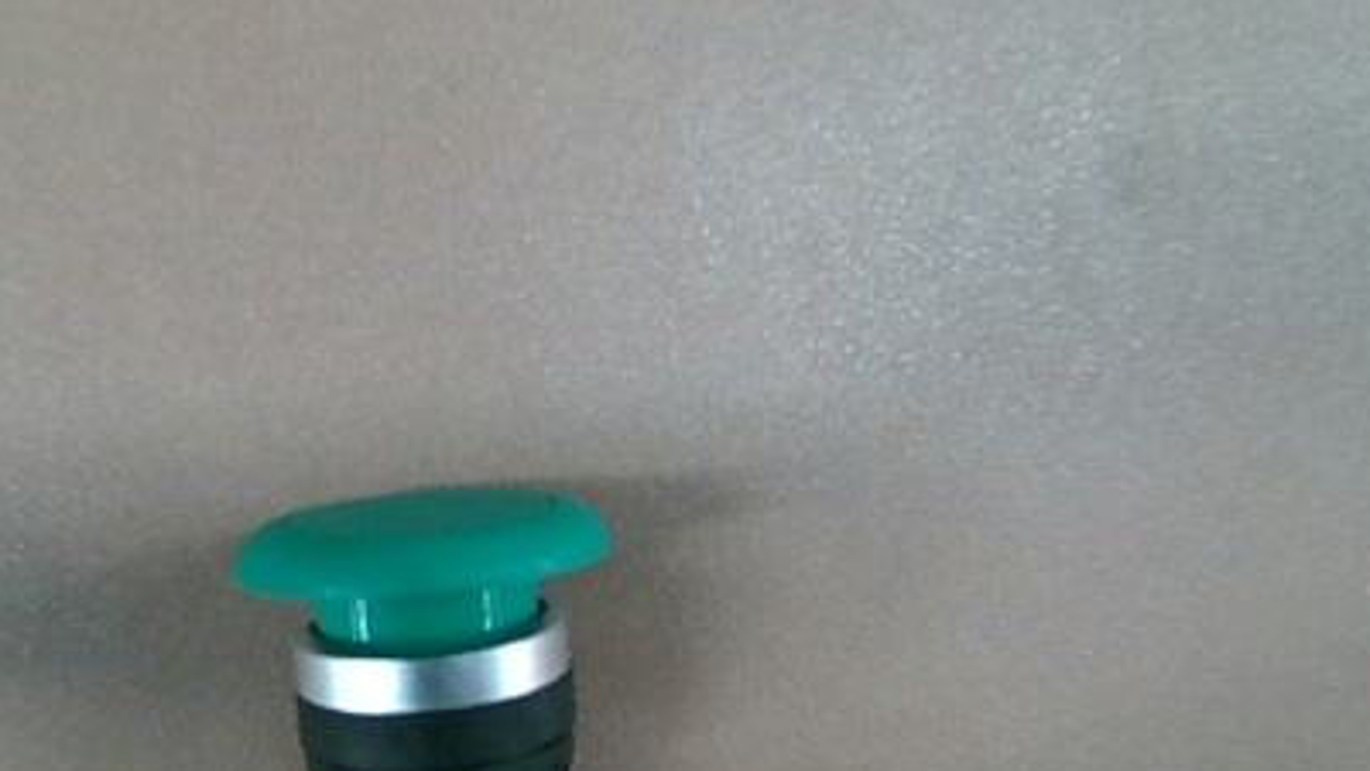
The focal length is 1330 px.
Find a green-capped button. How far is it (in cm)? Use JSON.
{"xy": [412, 573], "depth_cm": 12.9}
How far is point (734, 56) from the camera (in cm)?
15.3
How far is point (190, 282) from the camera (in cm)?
15.7
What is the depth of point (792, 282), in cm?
15.5
